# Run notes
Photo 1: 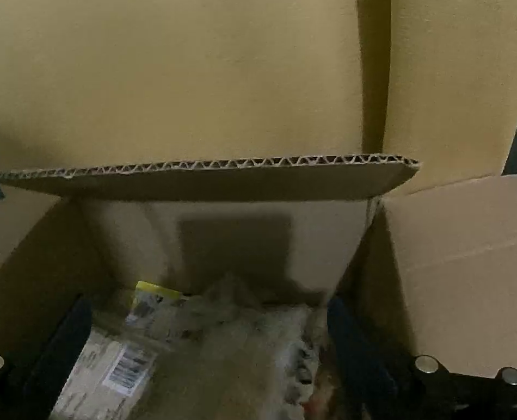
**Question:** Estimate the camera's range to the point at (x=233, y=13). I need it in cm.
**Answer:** Looks like 16.6 cm.

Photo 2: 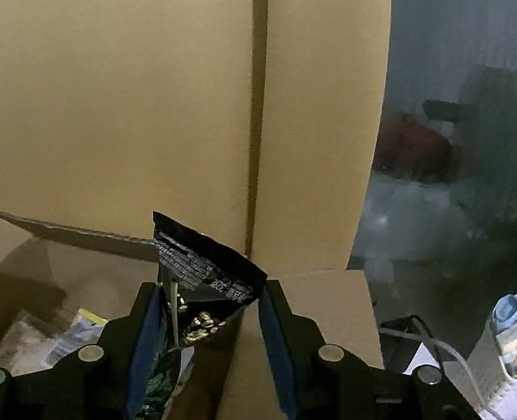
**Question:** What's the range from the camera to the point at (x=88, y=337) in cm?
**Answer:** The camera is 33.8 cm from the point at (x=88, y=337).

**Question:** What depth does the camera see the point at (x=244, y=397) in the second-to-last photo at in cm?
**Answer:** 15.8 cm or so.

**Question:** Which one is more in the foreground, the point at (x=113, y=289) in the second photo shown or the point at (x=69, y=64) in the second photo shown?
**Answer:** The point at (x=69, y=64) in the second photo shown, it seems.

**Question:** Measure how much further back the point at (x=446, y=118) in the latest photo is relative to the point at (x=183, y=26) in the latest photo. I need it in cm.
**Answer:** Depth difference is 17.4 cm.

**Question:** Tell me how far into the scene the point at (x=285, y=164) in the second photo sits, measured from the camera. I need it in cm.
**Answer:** 26.2 cm from the camera.

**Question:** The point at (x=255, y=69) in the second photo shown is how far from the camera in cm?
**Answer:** The camera is 27.2 cm from the point at (x=255, y=69) in the second photo shown.

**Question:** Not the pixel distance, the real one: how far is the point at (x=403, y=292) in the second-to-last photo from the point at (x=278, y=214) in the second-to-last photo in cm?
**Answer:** It comes to 11.7 cm.

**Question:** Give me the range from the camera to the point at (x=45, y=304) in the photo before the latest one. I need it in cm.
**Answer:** 23.6 cm, roughly.

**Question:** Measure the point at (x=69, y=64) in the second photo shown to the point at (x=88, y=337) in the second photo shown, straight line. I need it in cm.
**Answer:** My estimate is 30.2 cm.

